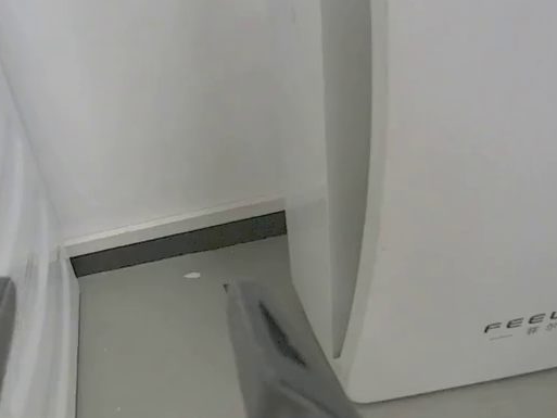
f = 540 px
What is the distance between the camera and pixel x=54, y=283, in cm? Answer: About 63.2 cm.
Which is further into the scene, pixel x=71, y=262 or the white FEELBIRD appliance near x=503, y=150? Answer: Pixel x=71, y=262, by depth.
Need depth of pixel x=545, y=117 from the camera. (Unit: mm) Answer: I'd say 432 mm.
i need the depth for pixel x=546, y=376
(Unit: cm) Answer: Its depth is about 63.4 cm.
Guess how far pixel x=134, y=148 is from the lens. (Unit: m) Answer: About 0.739 m.
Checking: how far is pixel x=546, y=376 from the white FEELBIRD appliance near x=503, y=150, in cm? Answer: 31.3 cm or so.
